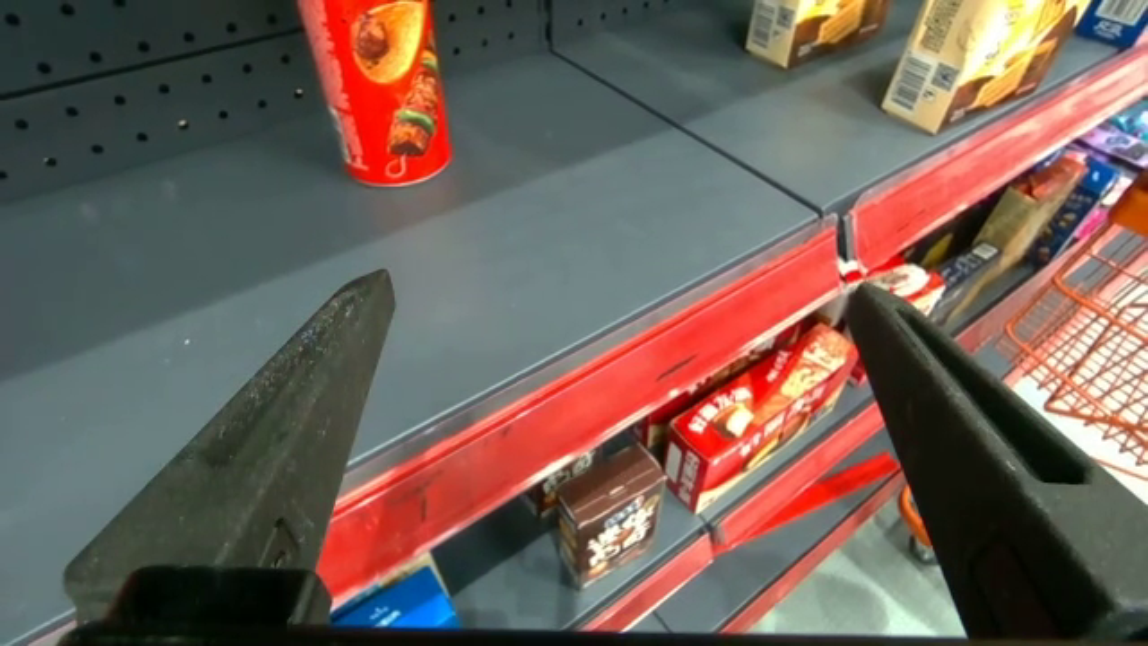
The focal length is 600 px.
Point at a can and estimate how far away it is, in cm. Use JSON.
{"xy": [368, 34], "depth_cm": 28.6}
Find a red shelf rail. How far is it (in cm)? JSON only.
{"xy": [915, 203], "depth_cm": 36.1}
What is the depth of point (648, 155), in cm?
37.4
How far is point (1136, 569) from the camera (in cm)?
6.6
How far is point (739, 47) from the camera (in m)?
0.484
